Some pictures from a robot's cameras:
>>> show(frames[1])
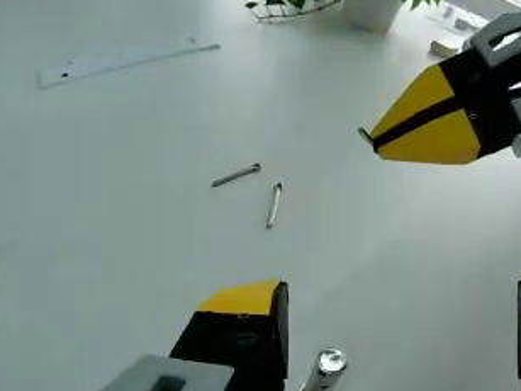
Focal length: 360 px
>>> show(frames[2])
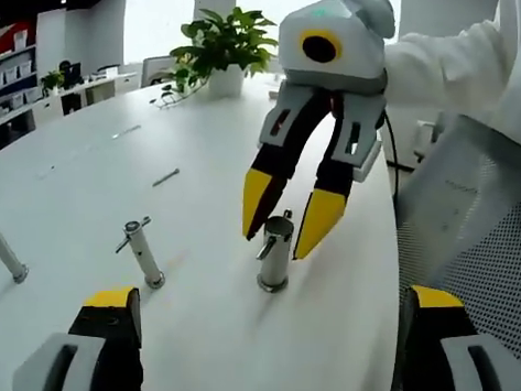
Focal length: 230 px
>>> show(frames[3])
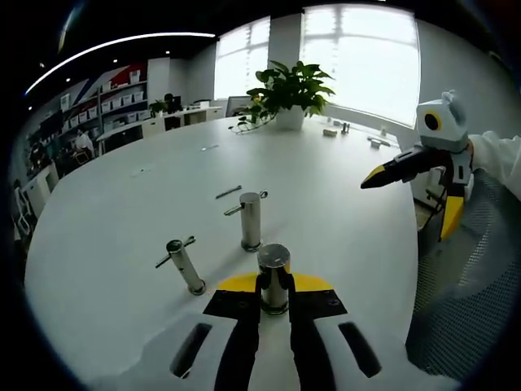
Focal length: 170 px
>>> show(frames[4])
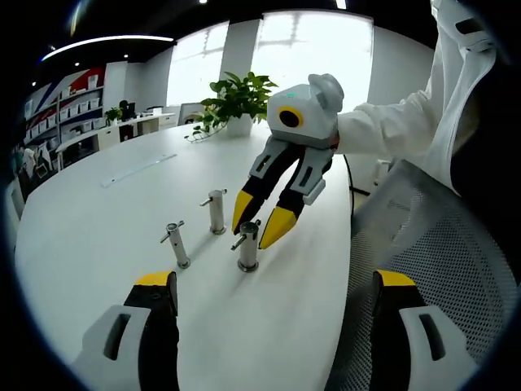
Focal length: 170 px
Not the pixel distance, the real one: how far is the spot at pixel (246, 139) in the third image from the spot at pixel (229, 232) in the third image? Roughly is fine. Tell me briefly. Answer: 0.46 meters
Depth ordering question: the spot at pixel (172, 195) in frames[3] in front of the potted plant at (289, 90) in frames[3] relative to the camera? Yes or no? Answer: Yes
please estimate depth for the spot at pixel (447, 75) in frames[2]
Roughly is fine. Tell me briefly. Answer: Around 0.16 meters.
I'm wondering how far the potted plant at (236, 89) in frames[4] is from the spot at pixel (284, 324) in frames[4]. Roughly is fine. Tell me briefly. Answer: I get 0.92 meters.
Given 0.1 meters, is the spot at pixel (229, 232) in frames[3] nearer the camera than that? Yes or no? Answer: No
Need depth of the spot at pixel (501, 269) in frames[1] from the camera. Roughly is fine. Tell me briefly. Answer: The depth is 0.26 meters.
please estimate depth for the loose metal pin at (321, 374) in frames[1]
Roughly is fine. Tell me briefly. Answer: Its depth is about 0.15 meters.
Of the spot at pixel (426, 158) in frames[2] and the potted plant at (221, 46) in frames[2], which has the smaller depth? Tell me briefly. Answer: That's the spot at pixel (426, 158) in frames[2].
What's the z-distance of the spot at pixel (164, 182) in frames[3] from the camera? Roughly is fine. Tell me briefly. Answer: That's 0.31 meters.
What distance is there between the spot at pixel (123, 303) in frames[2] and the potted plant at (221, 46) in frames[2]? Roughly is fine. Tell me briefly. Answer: Approximately 0.83 meters.
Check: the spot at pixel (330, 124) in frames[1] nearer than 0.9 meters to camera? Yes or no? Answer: Yes
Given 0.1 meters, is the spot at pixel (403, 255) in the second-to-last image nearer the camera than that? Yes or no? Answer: No
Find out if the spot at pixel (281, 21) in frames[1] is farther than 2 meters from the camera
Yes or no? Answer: No
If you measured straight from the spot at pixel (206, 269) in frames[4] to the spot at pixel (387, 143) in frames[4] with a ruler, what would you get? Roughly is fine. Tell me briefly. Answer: Somewhere around 0.32 meters.
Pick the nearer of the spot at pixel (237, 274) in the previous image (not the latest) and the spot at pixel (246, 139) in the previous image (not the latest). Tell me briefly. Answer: That would be the spot at pixel (237, 274) in the previous image (not the latest).
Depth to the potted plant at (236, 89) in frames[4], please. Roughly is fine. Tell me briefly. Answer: The depth is 0.74 meters.
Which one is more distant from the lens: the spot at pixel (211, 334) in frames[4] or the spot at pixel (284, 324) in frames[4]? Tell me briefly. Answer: Looks like the spot at pixel (284, 324) in frames[4].
